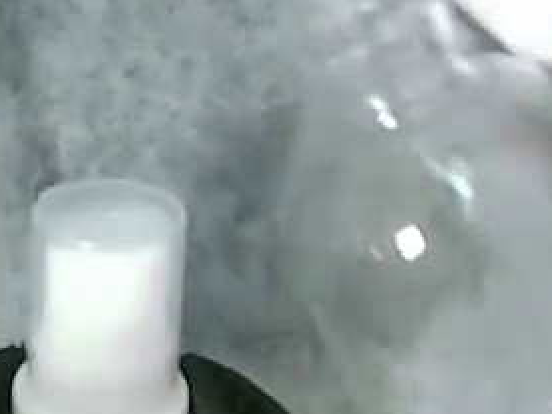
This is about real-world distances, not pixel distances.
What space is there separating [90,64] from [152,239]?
28mm

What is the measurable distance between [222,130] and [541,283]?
5.5cm

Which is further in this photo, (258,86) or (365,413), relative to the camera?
(365,413)

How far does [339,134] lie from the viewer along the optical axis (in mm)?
129

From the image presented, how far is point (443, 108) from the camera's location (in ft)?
0.422

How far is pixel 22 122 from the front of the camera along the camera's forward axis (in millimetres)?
124

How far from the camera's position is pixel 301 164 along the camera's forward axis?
131 millimetres

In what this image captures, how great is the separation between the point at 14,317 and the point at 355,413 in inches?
2.34

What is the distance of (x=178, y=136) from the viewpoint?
0.127m

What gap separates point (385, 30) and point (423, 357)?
0.182 ft

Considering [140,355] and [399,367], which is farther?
[399,367]

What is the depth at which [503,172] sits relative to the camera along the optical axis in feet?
0.440

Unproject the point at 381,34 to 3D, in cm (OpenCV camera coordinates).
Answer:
(1.4, -2.3, 12.2)

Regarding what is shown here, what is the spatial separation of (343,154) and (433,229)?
19mm

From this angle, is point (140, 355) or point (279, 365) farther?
point (279, 365)

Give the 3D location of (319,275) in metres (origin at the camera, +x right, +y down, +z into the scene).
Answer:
(0.007, 0.011, 0.140)

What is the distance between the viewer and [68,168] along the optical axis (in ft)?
0.420

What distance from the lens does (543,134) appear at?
0.433 feet

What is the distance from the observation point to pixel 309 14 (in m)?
0.120

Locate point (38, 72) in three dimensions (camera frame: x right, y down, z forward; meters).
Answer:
(-0.032, -0.019, 0.121)

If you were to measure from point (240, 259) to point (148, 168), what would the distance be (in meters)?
0.021
